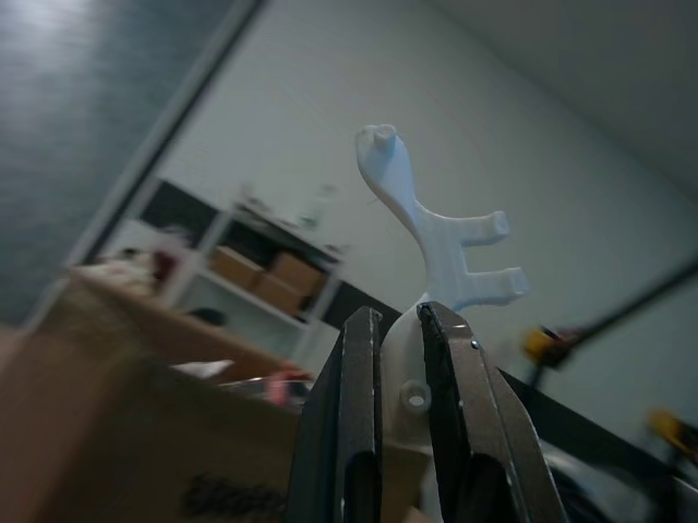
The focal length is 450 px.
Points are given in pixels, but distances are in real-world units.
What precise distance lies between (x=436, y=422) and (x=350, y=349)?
2.0 cm

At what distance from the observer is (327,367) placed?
0.268ft

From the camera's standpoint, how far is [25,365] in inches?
15.84

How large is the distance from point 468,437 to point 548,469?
1.2cm

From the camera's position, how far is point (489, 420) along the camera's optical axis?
6.7 cm

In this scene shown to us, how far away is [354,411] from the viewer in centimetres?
6.8

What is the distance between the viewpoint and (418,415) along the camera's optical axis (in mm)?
93

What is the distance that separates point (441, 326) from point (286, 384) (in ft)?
1.50

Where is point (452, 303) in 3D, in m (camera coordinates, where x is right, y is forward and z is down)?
(0.031, 0.138, 0.014)

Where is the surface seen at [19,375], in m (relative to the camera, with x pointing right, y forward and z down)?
(-0.304, 0.400, 0.106)

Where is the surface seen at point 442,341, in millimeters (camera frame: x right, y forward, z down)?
(17, 85, 16)

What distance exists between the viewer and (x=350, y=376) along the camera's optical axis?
7.5 cm

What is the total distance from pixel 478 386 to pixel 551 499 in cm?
2.1

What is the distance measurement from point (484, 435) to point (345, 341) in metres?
0.03

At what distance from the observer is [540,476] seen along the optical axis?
0.200 feet

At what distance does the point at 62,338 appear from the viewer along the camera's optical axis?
379 millimetres

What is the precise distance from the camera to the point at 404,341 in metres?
0.10
